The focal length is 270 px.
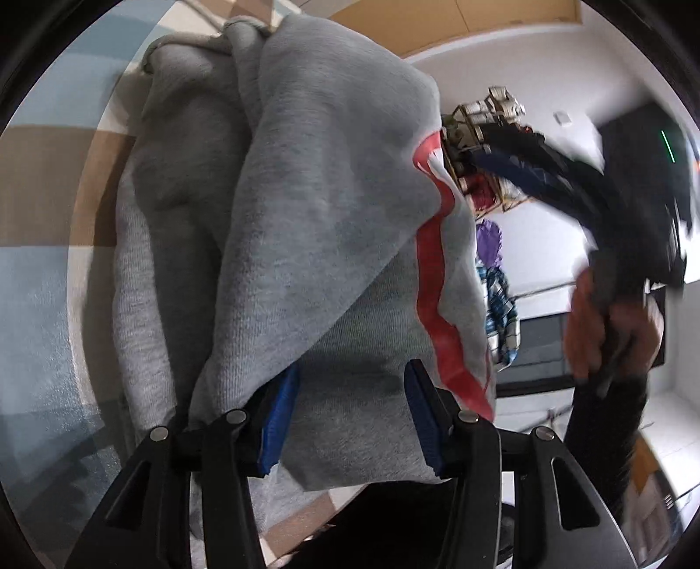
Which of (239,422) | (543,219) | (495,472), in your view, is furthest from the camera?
(543,219)

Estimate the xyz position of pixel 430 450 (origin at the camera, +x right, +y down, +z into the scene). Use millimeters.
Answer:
(26, 50, 76)

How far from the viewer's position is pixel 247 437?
6.9 centimetres

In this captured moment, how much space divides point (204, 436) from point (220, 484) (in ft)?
0.067

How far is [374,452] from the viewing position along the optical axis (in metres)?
0.113

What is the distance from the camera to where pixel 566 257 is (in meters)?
1.206

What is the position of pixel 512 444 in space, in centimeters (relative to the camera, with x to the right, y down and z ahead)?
(5.3, 4.8, 6.6)

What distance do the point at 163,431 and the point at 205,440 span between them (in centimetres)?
1.9

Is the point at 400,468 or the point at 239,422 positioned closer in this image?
the point at 239,422

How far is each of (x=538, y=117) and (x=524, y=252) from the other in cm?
89.0

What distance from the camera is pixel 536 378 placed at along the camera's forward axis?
2.094 m

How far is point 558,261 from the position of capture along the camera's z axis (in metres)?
1.250

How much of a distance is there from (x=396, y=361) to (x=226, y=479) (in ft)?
0.301

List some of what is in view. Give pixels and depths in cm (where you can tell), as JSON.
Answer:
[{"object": "checked floor mat", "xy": [40, 219]}, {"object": "grey sweatshirt", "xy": [306, 228]}, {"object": "white wall", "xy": [538, 245], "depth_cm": 129.6}]

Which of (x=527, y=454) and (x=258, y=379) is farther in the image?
(x=258, y=379)

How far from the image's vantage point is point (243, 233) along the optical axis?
84mm

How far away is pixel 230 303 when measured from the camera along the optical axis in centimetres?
8.4

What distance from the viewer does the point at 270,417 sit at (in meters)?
0.078
